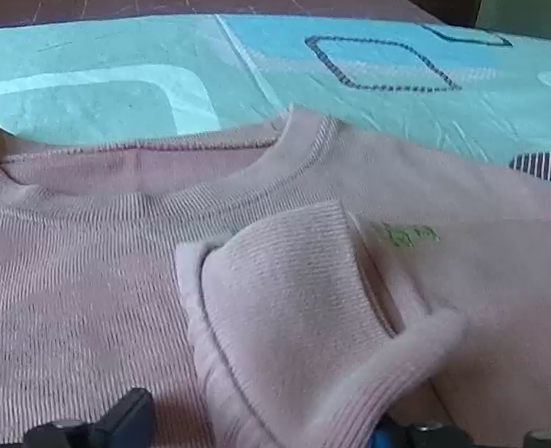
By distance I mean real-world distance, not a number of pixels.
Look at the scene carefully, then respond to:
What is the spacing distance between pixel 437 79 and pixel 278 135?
7.54 inches

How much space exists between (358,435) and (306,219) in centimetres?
7.7

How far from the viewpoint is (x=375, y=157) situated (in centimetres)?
28.4

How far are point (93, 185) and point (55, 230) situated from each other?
0.037 m

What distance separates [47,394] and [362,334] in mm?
96

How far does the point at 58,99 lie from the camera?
0.315 metres

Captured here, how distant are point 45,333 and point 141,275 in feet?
0.139

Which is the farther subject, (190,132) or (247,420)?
(190,132)

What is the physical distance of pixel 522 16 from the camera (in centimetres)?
295.8

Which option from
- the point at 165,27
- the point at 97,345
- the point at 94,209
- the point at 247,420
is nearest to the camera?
the point at 247,420

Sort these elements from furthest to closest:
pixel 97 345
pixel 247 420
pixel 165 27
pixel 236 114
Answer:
1. pixel 165 27
2. pixel 236 114
3. pixel 97 345
4. pixel 247 420

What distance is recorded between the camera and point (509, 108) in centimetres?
39.1

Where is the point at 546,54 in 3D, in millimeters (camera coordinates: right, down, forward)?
(305, -196, 534)

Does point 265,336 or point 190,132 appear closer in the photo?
point 265,336

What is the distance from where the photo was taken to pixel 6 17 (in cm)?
131.4

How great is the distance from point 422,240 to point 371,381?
109 millimetres

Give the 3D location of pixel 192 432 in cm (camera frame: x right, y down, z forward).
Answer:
(-2.4, 5.9, 14.5)

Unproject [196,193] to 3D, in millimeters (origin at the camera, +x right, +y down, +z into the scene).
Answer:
(-36, -14, 242)

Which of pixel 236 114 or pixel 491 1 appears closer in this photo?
pixel 236 114

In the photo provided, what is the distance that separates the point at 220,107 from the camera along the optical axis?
322mm

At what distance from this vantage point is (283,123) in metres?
0.299

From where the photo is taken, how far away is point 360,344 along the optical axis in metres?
0.148

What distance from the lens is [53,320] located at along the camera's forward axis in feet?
0.556
